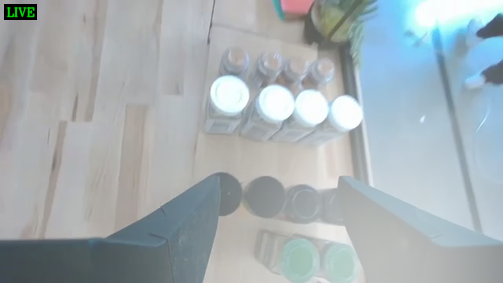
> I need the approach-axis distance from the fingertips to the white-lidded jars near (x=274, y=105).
I'd say 0.203 m.
